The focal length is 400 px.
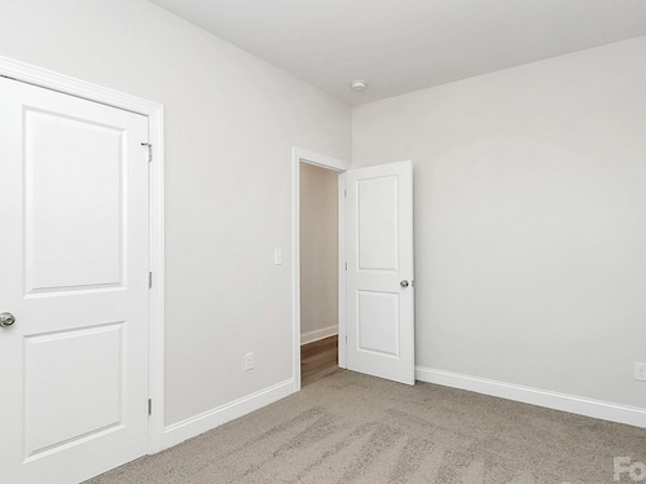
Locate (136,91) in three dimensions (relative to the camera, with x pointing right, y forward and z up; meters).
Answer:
(-1.10, 2.39, 0.89)

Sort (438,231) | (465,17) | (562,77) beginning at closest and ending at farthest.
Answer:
(465,17) → (562,77) → (438,231)

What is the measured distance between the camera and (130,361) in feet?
7.59

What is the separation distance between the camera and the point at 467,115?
11.5 feet

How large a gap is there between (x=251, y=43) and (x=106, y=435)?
8.92 feet

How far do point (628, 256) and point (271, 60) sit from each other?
3040 mm

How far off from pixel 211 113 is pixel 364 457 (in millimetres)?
2449

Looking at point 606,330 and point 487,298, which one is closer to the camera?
point 606,330

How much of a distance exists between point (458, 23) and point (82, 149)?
7.96 feet

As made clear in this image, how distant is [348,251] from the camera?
13.2ft

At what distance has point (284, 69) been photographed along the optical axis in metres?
3.37

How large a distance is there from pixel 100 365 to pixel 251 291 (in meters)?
1.14

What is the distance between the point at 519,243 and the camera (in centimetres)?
320

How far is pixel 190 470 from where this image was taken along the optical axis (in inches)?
86.2

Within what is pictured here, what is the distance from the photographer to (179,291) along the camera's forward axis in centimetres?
256

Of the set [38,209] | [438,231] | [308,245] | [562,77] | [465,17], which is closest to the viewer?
[38,209]

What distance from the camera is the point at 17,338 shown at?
191cm

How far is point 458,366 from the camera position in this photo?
3478 mm

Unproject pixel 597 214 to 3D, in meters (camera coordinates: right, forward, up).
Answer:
(2.02, 2.87, 0.20)

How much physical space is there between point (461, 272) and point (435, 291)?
0.31 metres

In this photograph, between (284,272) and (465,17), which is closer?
(465,17)

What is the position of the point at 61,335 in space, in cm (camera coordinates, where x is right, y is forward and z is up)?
(-134, 205, -49)
